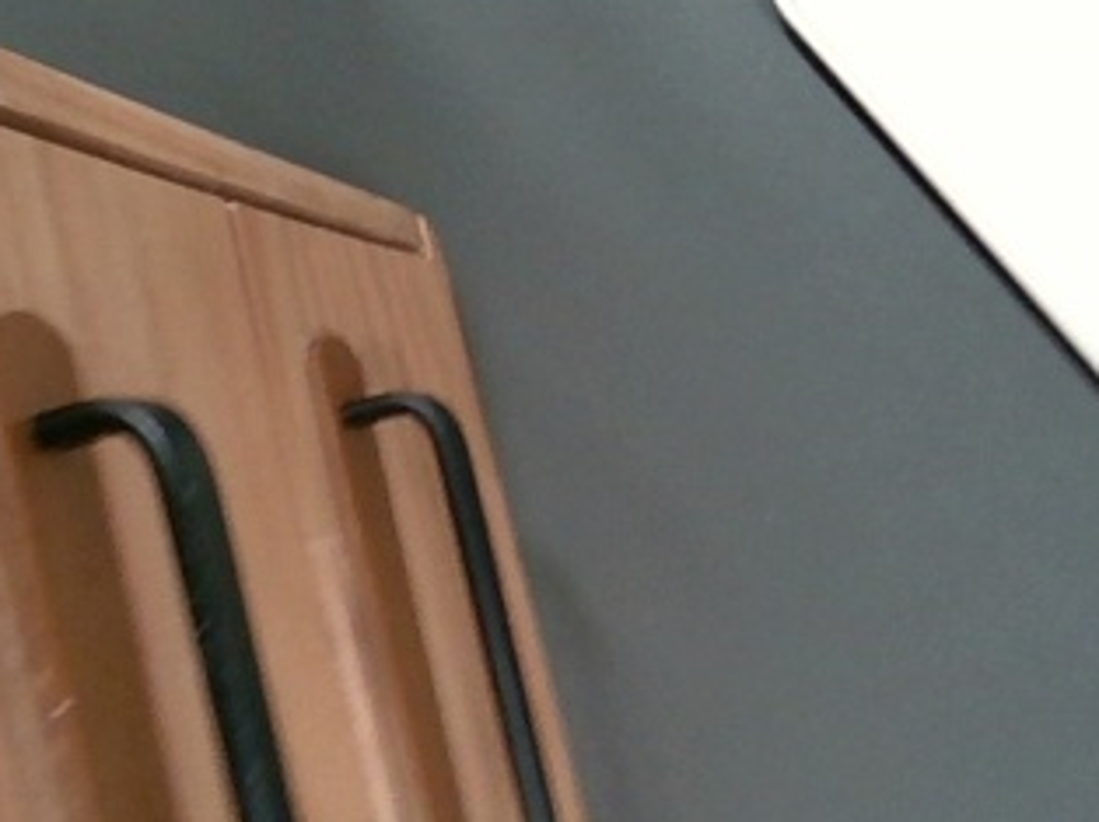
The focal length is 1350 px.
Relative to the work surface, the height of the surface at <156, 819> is 10.5 inches.
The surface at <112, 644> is 10.5 inches above the work surface.
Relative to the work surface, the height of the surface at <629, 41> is 0.0 inches.
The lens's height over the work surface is 19.0 inches.
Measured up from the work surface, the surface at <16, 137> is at 10.1 inches.
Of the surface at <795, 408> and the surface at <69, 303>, the surface at <795, 408> is lower.
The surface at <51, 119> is 9.5 inches above the work surface.
